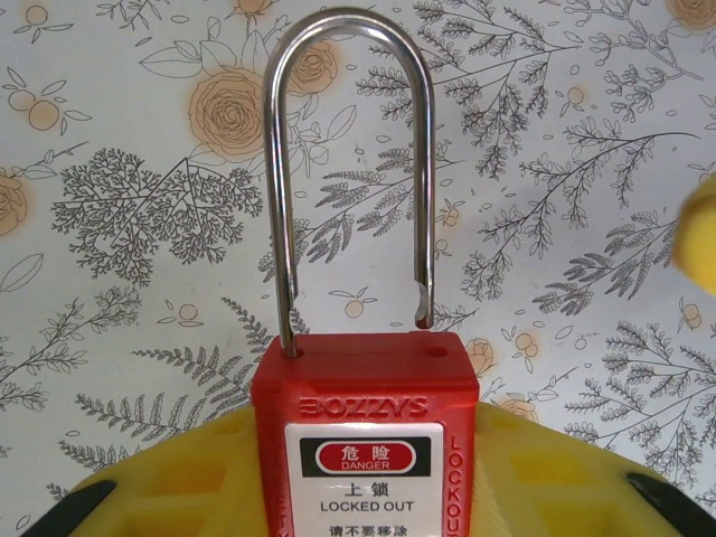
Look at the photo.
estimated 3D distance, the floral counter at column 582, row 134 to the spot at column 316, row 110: 13.9 centimeters
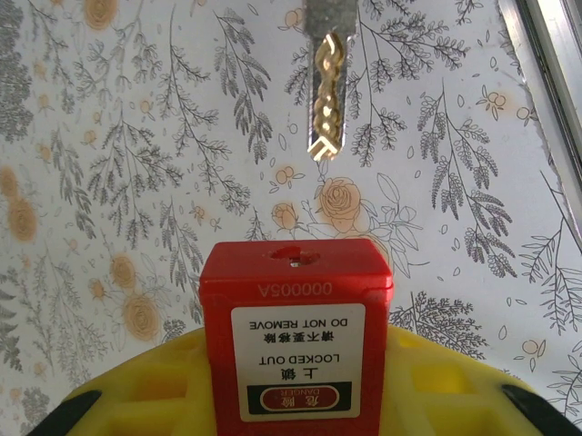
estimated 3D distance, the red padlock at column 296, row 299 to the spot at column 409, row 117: 16.6 centimeters
